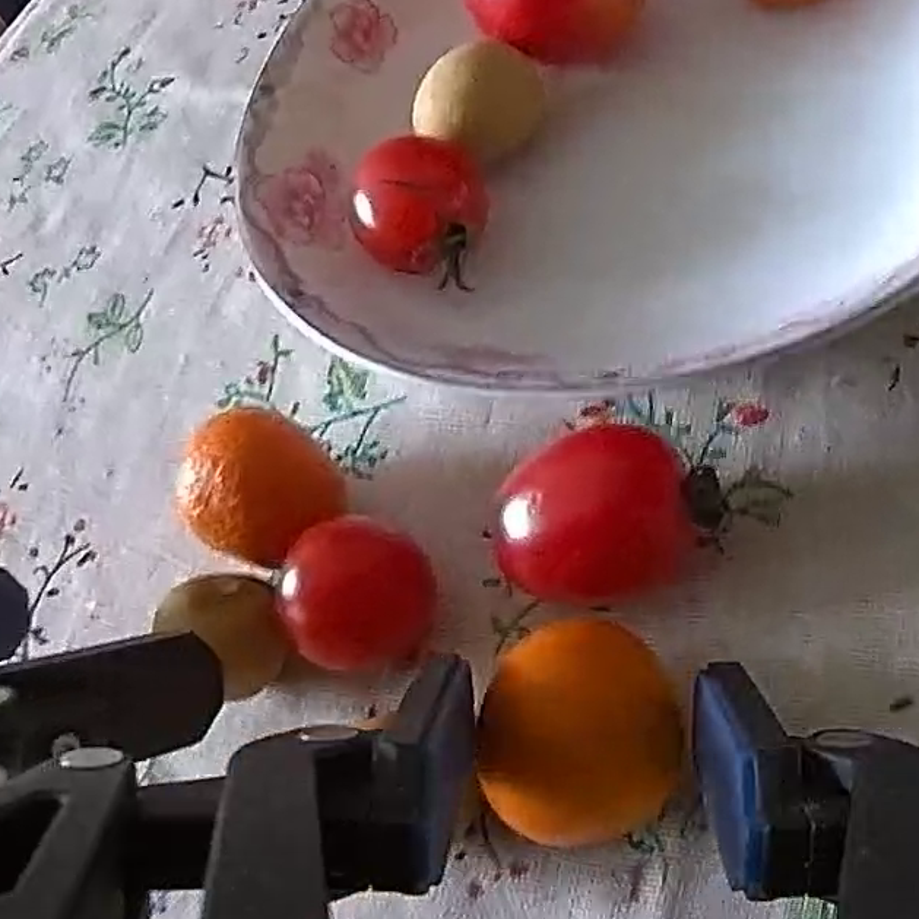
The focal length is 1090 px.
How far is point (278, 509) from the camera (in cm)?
19.5
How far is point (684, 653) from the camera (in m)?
0.183
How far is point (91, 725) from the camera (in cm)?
14.5
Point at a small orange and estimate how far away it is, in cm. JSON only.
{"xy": [580, 713], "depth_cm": 13.5}
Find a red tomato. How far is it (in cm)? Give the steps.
Position in the image: (352, 589)
Edges: (278, 593), (436, 593)
Size in the image = 436 - 278 = 158 px
Real size: about 2.8 cm
Distance from the camera = focal length * real size / size in the image = 1090 * 2.8 / 158 = 19.3 cm
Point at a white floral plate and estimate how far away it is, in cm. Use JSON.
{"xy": [726, 193], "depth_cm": 21.9}
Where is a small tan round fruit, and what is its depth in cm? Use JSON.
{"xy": [482, 94], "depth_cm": 22.3}
